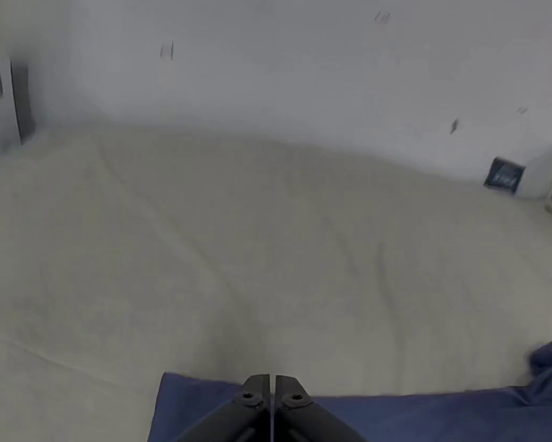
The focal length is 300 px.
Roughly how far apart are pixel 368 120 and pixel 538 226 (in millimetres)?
656

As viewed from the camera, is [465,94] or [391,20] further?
[465,94]

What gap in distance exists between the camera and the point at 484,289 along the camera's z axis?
0.43m

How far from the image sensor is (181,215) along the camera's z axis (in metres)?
0.49

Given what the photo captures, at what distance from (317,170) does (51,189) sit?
0.61 m

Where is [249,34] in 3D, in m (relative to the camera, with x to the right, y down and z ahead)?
(-0.079, -0.566, 0.804)

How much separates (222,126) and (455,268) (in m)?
0.80

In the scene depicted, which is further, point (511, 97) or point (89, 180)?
point (511, 97)

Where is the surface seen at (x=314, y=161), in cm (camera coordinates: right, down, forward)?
(10.4, -16.3, 80.8)

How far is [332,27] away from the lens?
0.78 m

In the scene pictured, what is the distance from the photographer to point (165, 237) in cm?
43.7

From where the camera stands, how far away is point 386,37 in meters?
0.78

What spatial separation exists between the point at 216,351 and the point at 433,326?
0.928 ft

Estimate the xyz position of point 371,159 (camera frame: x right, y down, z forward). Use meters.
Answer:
(0.303, -0.198, 0.922)

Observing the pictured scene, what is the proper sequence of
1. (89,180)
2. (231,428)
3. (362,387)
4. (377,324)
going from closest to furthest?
(231,428) → (362,387) → (377,324) → (89,180)

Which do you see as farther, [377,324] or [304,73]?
[304,73]

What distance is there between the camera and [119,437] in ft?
0.64

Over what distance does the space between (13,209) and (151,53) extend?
657mm

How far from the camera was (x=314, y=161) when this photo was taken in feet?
2.62

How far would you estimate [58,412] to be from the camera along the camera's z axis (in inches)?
7.74

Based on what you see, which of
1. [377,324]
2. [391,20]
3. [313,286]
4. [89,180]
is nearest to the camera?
[377,324]

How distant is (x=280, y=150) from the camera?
836mm

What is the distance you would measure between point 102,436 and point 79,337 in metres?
0.12
